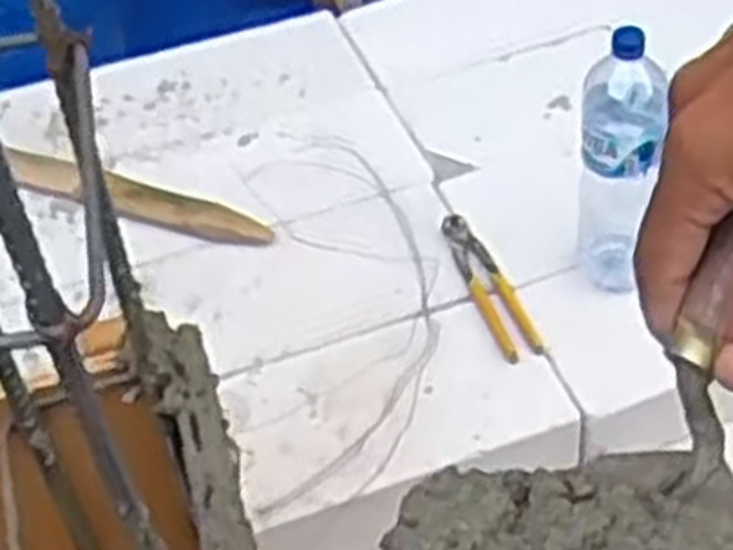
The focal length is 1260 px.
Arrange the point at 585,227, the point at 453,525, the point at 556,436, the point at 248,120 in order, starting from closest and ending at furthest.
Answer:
the point at 453,525, the point at 556,436, the point at 585,227, the point at 248,120

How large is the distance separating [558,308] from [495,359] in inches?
3.90

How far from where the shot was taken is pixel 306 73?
1.637 m

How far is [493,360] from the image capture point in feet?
4.209

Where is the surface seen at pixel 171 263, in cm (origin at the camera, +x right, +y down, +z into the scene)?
(-21.2, -1.3, 141.6)

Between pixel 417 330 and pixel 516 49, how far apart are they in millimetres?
500

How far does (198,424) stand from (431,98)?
1.070 m

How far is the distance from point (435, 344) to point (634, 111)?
1.029ft

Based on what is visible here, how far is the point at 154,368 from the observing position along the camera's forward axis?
56.7 cm

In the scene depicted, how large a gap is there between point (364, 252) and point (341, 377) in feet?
0.553

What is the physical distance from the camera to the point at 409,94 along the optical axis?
1609 mm

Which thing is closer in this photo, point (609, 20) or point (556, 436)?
point (556, 436)

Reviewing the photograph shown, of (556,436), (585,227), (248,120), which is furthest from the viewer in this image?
(248,120)

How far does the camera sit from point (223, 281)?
1.402 m

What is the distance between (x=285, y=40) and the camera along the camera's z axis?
5.532 feet

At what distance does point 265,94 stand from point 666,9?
54.0cm

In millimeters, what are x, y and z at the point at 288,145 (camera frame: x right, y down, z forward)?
(-93, -158, 1565)

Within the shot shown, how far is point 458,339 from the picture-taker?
1.304m

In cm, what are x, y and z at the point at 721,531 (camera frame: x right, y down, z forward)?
(11.7, 8.4, 40.6)

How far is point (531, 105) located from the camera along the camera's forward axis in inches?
62.39

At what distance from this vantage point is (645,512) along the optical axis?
411 mm

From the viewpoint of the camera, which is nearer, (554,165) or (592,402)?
(592,402)

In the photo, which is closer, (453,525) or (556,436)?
(453,525)
